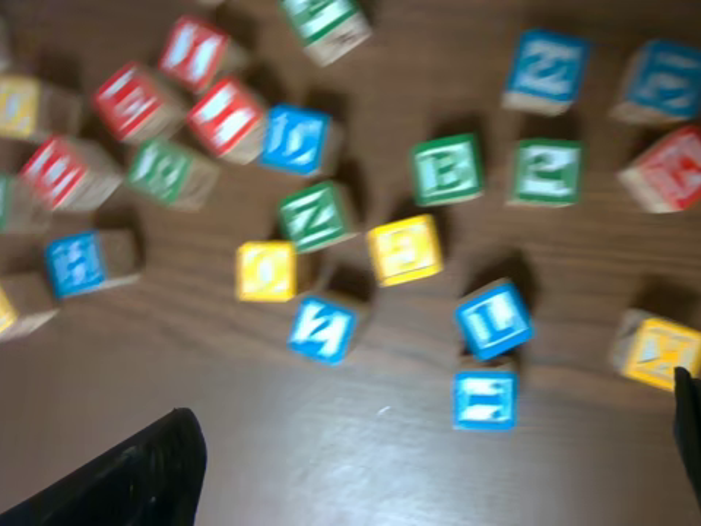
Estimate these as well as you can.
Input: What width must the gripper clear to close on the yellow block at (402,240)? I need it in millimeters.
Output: Around 33 millimeters, I'd say.
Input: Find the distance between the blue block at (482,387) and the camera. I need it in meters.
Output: Looks like 0.239 meters.
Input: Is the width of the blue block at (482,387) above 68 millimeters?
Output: no
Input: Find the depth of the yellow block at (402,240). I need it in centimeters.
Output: The camera is 23.9 centimeters from the yellow block at (402,240).
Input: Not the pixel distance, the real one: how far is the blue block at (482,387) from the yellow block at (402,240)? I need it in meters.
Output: I'd say 0.085 meters.
